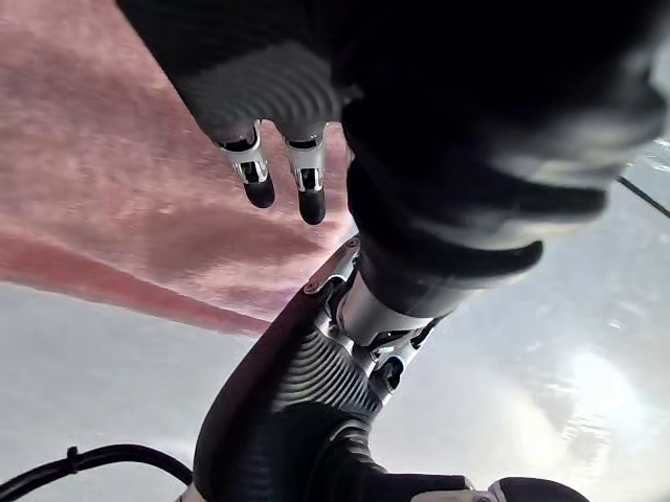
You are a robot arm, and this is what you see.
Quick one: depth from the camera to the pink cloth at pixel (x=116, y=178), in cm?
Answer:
Around 19.1 cm.
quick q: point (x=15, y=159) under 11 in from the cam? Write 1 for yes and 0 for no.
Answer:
1
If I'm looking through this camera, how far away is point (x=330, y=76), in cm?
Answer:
Around 7.2 cm.
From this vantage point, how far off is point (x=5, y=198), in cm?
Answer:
Around 18.6 cm.
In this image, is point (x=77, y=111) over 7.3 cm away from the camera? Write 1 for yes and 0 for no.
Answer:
1
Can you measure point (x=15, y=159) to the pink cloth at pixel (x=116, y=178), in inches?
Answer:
Around 2.0 in.
